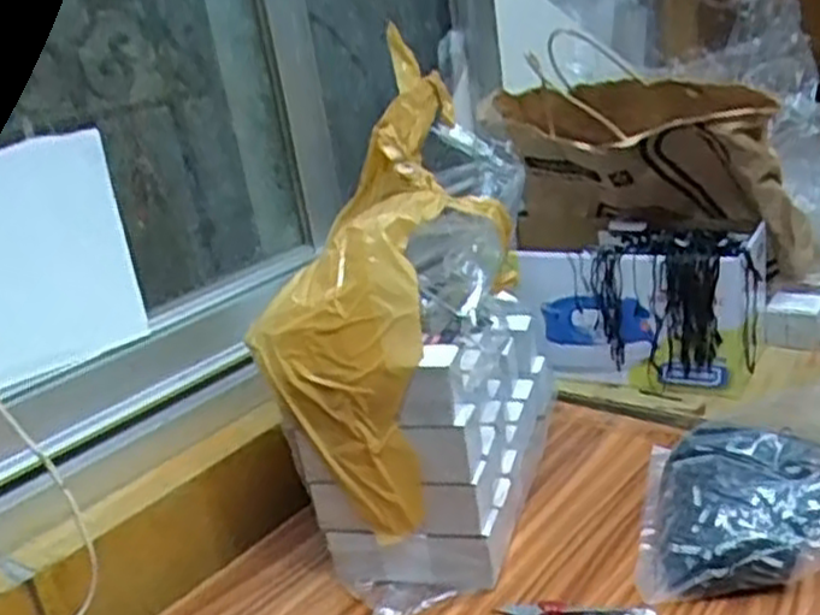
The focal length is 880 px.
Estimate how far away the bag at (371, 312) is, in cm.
66.2
